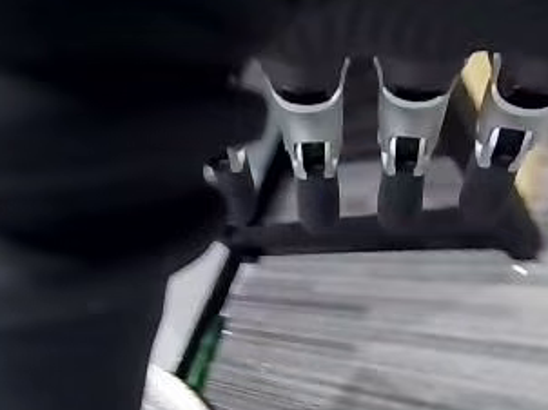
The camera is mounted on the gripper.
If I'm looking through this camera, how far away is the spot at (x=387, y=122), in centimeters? 15.9
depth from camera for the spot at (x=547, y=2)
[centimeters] 7.8
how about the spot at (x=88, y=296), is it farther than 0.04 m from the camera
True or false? true
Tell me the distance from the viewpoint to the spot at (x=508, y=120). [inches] 5.4
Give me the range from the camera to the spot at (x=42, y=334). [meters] 0.064
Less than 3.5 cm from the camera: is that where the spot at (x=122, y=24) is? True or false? false
